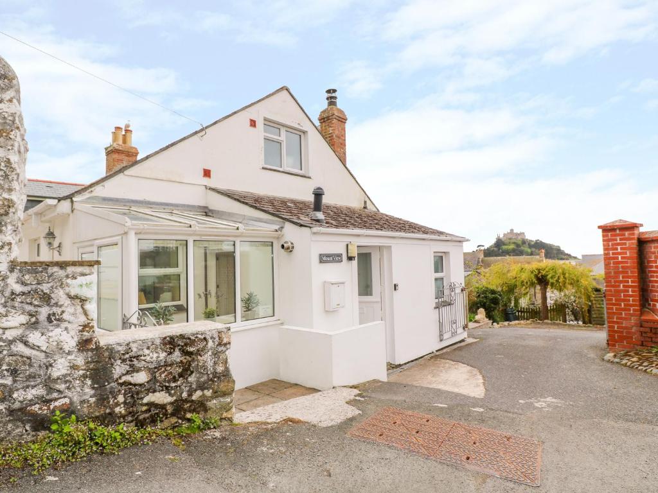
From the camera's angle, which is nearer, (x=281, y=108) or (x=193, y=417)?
(x=193, y=417)

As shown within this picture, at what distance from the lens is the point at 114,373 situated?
3156mm

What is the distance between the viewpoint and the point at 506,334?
479 inches

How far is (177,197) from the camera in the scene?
8391mm

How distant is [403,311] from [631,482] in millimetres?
6233

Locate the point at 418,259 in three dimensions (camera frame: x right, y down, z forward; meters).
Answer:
(2.40, 0.35, 10.02)

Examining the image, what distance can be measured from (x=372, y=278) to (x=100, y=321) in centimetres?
583

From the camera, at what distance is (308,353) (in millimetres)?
6512

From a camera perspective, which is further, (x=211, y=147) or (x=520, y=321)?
(x=520, y=321)

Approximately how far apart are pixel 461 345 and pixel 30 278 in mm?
10758

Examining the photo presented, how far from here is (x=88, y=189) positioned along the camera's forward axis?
23.8ft

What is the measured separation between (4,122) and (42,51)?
5.88m

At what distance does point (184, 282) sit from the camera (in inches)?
259

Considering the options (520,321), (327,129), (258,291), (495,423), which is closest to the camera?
(495,423)

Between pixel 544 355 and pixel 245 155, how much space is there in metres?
8.69

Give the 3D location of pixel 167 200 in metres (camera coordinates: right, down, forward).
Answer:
(-3.55, -1.01, 8.23)

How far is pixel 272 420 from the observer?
4207 mm

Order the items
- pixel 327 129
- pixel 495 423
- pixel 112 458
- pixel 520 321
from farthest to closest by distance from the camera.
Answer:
pixel 520 321
pixel 327 129
pixel 495 423
pixel 112 458

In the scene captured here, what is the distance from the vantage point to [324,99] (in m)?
13.6

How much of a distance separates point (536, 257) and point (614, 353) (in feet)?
71.5

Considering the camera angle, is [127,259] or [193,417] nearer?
[193,417]

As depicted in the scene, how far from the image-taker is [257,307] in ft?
24.5

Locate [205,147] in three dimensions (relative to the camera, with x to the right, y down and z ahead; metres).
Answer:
(-2.93, -2.34, 8.88)
